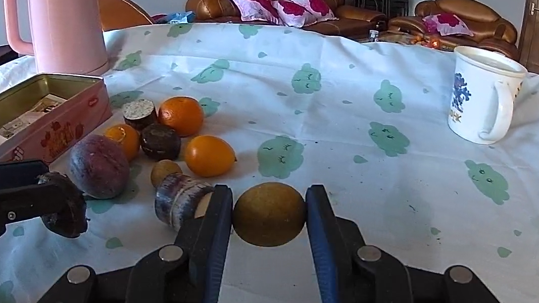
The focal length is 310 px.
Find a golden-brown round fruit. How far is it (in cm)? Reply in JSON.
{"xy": [269, 213], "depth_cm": 11.0}
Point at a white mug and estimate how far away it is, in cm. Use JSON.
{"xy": [488, 79], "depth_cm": 26.9}
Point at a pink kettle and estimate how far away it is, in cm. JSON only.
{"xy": [67, 43], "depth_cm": 42.6}
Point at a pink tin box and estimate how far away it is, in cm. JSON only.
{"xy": [34, 129], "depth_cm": 23.6}
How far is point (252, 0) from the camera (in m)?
2.553
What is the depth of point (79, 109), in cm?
29.5
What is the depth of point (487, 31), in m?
2.780
